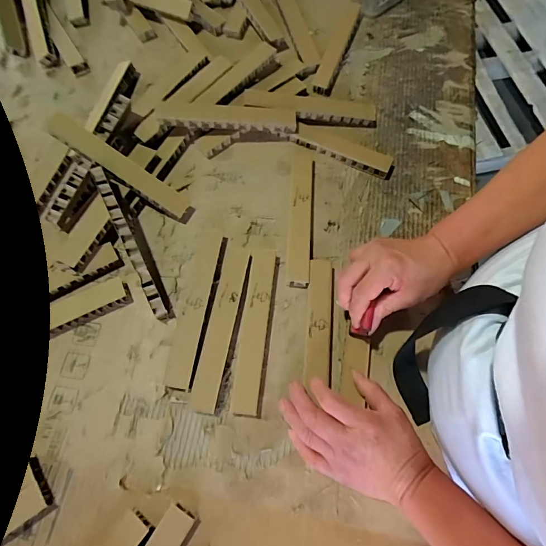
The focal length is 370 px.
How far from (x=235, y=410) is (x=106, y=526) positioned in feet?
0.552

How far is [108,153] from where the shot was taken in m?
0.471

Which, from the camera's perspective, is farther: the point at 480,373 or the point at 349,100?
the point at 349,100

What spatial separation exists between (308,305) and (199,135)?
0.302 meters

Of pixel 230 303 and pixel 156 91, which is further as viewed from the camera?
pixel 156 91

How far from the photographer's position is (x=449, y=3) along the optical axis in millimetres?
662

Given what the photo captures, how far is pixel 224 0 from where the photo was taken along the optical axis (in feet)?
2.062

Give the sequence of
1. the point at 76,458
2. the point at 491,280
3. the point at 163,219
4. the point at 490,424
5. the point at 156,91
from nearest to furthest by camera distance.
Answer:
1. the point at 490,424
2. the point at 491,280
3. the point at 76,458
4. the point at 163,219
5. the point at 156,91

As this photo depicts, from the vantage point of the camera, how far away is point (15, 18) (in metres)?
0.617

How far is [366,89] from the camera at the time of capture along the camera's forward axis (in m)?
0.591

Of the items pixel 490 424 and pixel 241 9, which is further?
pixel 241 9

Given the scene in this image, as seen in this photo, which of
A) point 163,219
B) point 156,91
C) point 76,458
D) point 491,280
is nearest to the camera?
point 491,280

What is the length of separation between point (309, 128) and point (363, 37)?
0.713 ft

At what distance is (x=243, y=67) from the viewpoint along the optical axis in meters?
0.575

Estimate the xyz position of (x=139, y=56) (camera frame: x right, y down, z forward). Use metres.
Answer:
(-0.217, -0.353, 0.602)

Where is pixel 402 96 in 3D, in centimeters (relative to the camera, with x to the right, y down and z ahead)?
(20.6, -28.0, 58.6)

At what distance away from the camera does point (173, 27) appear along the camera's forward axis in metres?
0.608

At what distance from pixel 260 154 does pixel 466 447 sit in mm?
438

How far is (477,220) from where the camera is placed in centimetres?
37.5

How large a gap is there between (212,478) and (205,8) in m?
0.697

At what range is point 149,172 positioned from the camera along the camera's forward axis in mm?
507

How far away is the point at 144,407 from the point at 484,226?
1.357ft

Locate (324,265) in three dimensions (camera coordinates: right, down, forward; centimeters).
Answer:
(6.6, -1.0, 47.5)
